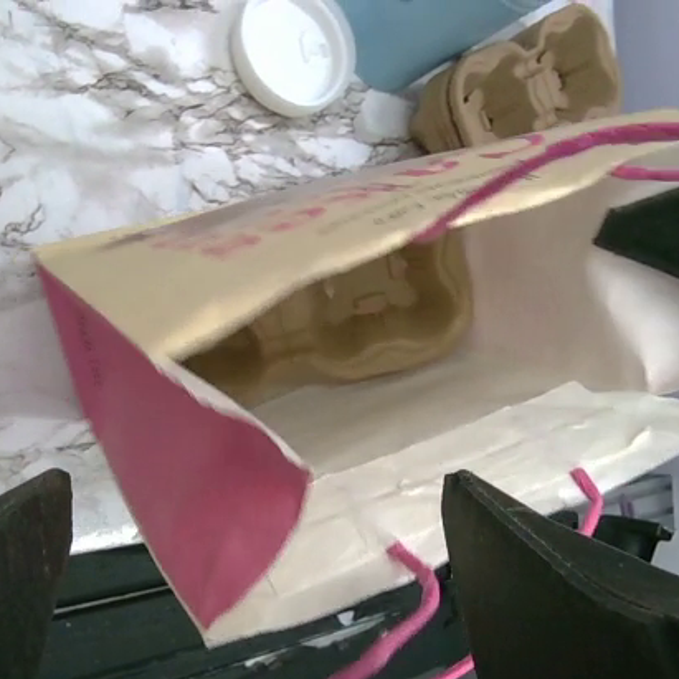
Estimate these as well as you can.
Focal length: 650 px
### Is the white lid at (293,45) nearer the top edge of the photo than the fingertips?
Yes.

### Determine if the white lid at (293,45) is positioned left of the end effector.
No.

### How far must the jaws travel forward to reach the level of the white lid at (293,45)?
Approx. 43.1 centimeters.

